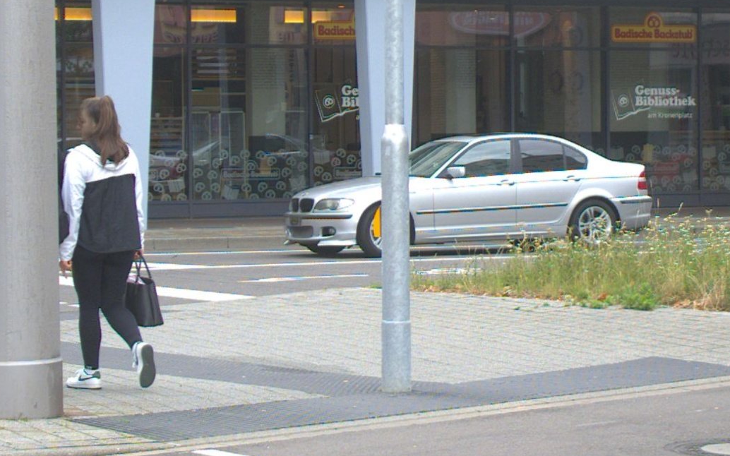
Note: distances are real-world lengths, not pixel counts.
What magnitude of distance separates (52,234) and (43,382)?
755mm

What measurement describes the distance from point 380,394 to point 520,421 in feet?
4.20

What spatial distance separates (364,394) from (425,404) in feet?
1.58

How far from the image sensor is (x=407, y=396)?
45.1ft

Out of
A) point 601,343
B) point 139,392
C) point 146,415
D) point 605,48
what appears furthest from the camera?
point 605,48

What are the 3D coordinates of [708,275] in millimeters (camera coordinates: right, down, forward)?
(2631, 360, 18631)

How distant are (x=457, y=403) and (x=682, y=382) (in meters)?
1.53

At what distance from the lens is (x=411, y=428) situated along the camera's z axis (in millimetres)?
12387

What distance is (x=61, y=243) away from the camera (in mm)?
12332

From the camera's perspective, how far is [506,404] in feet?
44.1

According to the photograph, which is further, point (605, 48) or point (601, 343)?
point (605, 48)

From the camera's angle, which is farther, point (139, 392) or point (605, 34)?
point (605, 34)

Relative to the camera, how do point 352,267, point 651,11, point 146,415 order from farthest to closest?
1. point 651,11
2. point 352,267
3. point 146,415

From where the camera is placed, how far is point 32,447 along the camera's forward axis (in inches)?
445

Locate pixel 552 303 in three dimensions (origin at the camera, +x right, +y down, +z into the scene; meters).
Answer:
(1.46, 0.59, 18.93)

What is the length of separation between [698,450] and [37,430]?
3.24 m

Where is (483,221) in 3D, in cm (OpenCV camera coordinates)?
(135, -8, 2773)

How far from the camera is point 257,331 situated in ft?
58.8

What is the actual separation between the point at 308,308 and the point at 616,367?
16.5 feet

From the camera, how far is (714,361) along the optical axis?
15056 mm

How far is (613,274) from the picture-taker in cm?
1953

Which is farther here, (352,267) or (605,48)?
(605,48)

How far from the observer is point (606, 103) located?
1618 inches
